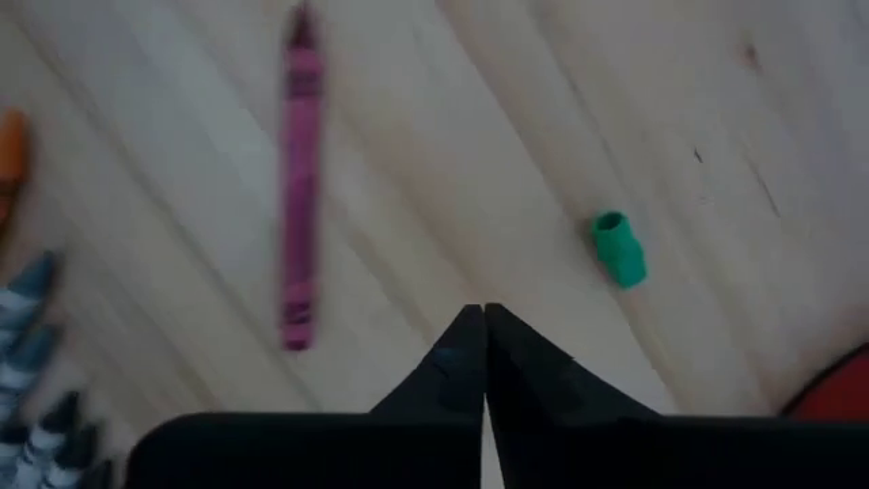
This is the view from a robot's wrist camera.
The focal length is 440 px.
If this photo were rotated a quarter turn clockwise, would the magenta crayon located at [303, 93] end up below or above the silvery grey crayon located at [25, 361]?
below
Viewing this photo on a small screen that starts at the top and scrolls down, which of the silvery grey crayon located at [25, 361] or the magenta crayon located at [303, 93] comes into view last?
the silvery grey crayon
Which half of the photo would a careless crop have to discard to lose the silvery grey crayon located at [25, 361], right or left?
left
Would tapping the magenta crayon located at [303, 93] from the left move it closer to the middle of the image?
yes
